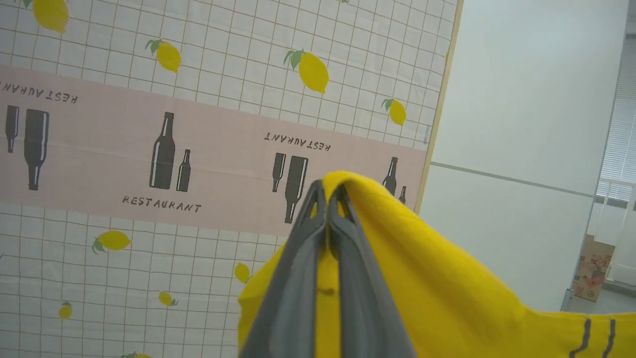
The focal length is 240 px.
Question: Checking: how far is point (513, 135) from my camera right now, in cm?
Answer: 100cm, roughly.

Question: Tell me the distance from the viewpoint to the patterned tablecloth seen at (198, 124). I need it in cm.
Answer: It's about 56cm away.

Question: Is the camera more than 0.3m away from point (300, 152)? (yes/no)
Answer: Yes.

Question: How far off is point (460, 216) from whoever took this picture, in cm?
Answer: The camera is 98cm from point (460, 216).

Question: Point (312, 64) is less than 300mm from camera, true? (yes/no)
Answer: No.

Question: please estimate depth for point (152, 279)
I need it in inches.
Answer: Around 23in.

